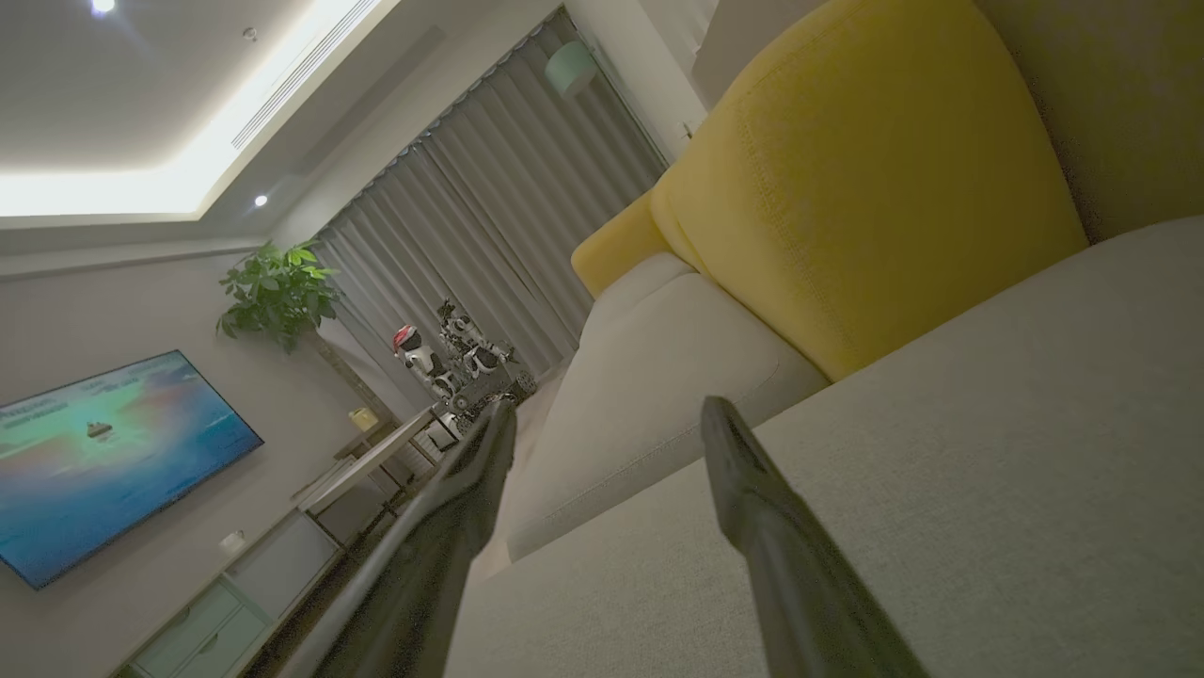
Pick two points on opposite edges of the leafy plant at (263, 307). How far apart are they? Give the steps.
Physical span ~ 73.9 cm
Opposite edges: (228, 336), (316, 265)
Span in the image = sqrt((316 - 228)**2 + (336 - 265)**2) = 113 px
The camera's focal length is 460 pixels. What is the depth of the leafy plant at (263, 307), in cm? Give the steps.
Distance = focal length * physical span / span in the image = 460 * 73.9 / 113 = 300.8 cm
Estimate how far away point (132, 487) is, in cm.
200.5
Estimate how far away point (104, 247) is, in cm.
257.6
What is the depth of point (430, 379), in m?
3.74
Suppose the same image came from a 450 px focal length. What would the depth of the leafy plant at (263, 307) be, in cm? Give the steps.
Distance = focal length * physical span / span in the image = 450 * 73.9 / 113 = 294.3 cm
